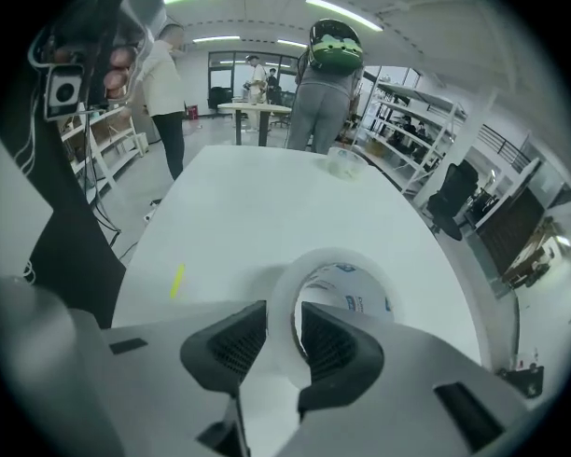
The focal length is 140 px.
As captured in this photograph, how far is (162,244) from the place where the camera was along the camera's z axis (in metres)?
0.137

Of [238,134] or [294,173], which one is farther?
[238,134]

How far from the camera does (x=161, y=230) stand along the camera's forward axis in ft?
0.488

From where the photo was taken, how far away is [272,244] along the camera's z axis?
16.1 centimetres

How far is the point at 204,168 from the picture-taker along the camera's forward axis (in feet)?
0.808

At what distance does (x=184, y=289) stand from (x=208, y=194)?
14.4 centimetres

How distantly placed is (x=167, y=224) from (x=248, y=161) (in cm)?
19.9

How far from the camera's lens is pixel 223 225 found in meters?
0.168

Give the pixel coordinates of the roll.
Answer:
(349, 271)

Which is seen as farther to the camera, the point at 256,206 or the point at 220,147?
the point at 220,147

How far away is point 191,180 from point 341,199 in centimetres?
27.2

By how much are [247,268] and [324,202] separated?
157mm

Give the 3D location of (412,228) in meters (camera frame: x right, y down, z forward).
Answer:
(0.255, 0.000, 0.224)

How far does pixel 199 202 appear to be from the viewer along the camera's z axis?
0.186 metres

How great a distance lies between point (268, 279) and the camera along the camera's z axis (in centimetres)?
13.4

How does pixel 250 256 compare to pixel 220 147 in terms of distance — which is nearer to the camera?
pixel 250 256

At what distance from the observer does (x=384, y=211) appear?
0.241m

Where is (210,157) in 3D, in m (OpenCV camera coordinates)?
(-0.170, -0.162, 0.278)
